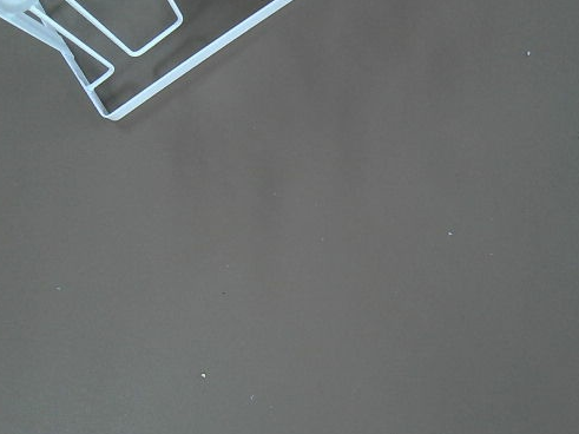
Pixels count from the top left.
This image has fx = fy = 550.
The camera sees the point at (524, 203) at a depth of 36.6 centimetres.
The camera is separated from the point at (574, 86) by 36.3 centimetres.
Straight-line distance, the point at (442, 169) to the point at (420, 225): 4.1 centimetres.
